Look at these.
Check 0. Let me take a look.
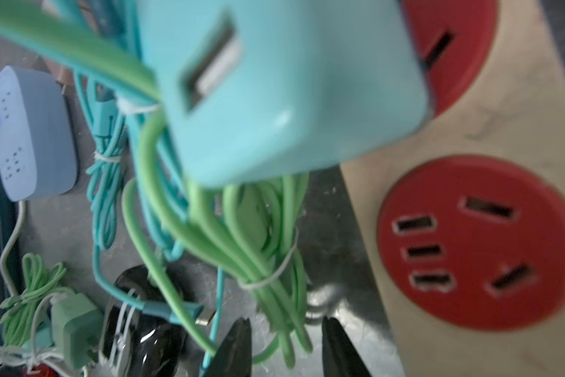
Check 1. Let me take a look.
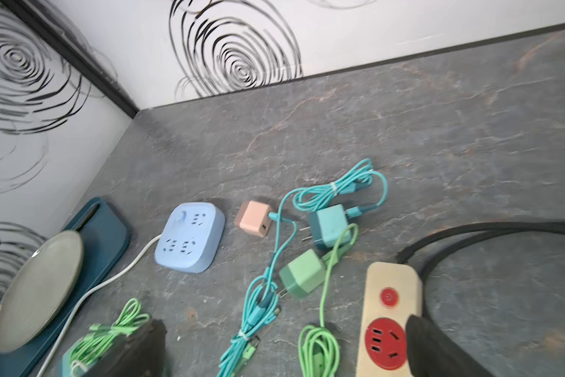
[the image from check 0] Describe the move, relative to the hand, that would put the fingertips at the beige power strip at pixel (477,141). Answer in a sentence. Measured from the fingertips in the gripper frame, the beige power strip at pixel (477,141) lies 3.8 centimetres right, 7.4 centimetres up and 1.4 centimetres back.
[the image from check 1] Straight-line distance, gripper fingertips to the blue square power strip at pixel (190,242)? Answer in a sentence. The gap between the jaw tips and the blue square power strip at pixel (190,242) is about 30.7 centimetres.
